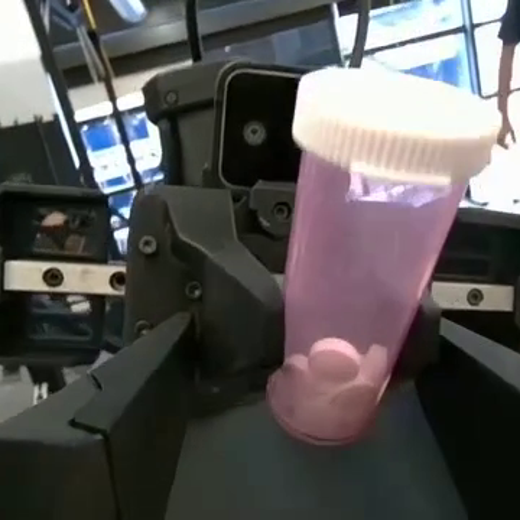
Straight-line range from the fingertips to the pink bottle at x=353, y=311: 34 mm.
